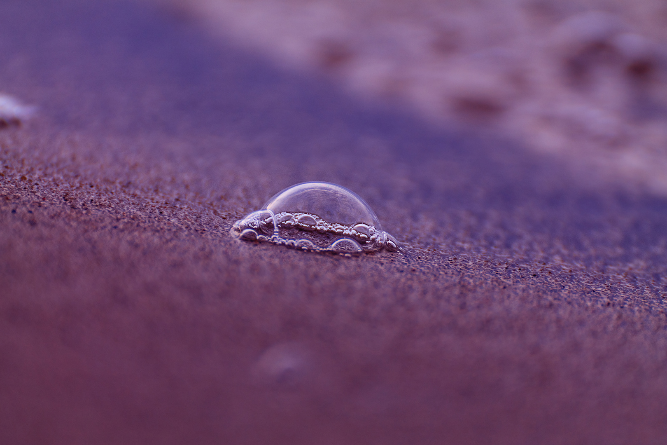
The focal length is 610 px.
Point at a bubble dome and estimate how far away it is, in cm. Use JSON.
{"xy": [316, 221], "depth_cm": 11.5}
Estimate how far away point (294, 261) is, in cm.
10.7
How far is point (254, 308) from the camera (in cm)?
9.5
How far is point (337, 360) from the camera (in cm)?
8.9
